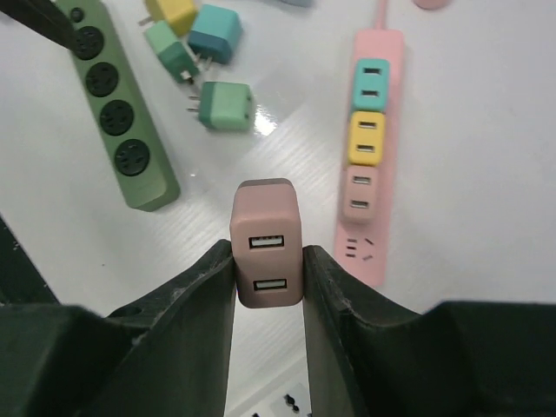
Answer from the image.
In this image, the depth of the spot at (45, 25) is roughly 14.7 centimetres.
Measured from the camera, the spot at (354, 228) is 29.3 centimetres away.
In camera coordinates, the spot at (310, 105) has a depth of 33.7 centimetres.
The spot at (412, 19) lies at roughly 33.2 centimetres from the camera.
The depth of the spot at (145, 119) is 33.9 centimetres.
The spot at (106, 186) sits 35.8 centimetres from the camera.
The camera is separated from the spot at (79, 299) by 34.9 centimetres.
